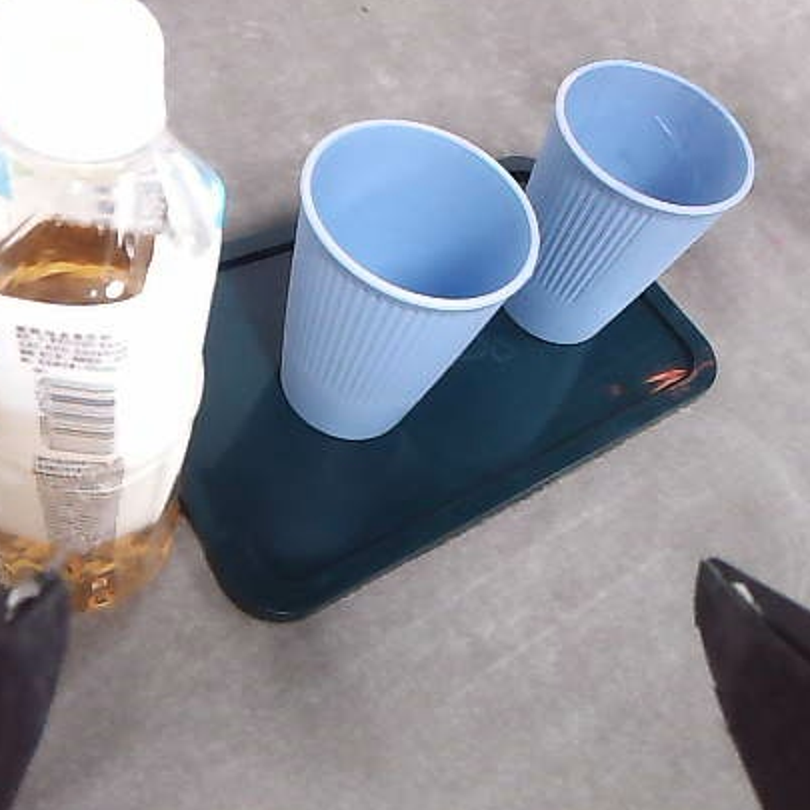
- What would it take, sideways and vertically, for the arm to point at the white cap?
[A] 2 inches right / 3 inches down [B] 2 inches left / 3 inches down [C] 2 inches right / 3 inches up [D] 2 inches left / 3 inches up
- D
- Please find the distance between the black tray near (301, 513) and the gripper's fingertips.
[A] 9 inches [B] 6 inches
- A
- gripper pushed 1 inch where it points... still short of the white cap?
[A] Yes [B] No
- A
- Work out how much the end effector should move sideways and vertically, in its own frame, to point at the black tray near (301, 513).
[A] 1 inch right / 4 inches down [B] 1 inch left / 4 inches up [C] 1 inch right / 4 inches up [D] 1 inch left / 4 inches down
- D
